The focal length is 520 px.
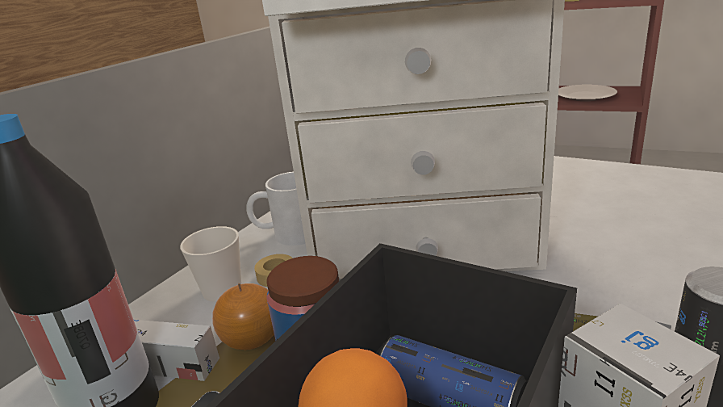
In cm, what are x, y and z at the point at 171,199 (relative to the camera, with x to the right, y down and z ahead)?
(-34.8, -0.7, 95.1)

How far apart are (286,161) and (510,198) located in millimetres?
687

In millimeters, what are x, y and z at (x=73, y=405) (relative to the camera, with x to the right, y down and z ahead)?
(-265, 186, 478)

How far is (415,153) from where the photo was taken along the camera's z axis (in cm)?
61.3

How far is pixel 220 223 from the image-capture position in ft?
3.495

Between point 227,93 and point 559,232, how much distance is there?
0.669m

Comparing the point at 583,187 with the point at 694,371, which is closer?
the point at 694,371

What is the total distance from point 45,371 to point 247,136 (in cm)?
69.4

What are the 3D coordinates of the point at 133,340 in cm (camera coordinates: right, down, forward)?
(-22.1, 13.2, 50.2)

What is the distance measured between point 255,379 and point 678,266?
0.561m

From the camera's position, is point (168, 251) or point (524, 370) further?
point (168, 251)

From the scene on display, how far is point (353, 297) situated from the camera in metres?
0.512

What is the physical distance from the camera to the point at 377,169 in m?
0.624

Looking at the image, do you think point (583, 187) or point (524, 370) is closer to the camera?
point (524, 370)

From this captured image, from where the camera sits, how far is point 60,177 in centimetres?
43.2

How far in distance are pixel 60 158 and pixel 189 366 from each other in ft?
1.353

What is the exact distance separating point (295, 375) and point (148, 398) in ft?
0.595

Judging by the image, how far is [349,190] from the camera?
0.637 metres

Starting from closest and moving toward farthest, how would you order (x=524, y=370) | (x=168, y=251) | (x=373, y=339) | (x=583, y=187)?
(x=524, y=370)
(x=373, y=339)
(x=583, y=187)
(x=168, y=251)

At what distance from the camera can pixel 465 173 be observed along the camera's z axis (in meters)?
0.622

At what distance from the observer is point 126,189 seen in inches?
34.17

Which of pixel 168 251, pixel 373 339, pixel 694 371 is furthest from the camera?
pixel 168 251

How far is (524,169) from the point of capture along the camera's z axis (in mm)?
618
